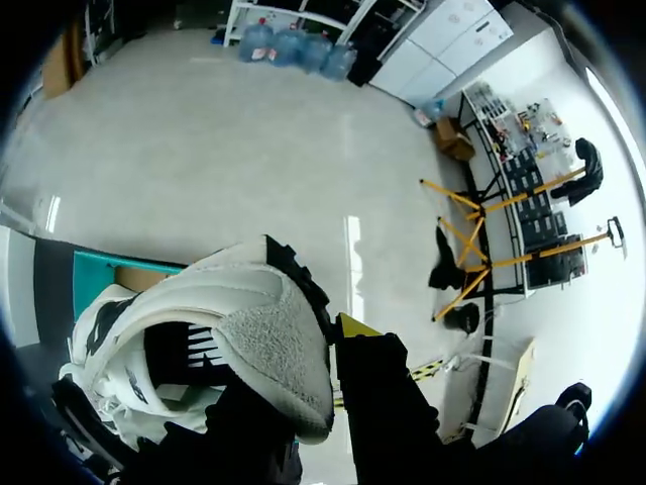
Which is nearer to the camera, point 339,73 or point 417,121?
point 339,73

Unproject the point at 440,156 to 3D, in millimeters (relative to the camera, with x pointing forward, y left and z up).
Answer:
(2226, -1451, 1008)

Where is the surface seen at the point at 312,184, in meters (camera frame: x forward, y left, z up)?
(1.417, 0.074, 0.360)

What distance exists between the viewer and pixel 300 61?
5.236ft

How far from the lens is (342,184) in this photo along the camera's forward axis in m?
1.515

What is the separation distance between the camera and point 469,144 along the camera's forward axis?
6.766 ft

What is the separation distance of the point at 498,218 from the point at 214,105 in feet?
9.836

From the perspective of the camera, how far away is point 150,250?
3.020ft

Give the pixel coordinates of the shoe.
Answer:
(227, 308)

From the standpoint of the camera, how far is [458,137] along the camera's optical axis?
6.510ft

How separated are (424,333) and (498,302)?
1214 millimetres

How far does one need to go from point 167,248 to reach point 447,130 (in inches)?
115.67

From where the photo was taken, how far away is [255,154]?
130.1 cm

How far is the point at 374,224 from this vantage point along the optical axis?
1546 millimetres

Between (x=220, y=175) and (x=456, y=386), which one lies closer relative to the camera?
(x=220, y=175)

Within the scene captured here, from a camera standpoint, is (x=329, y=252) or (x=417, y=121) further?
(x=417, y=121)

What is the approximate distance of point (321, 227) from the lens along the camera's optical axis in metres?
1.370

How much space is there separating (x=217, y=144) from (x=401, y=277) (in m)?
1.624
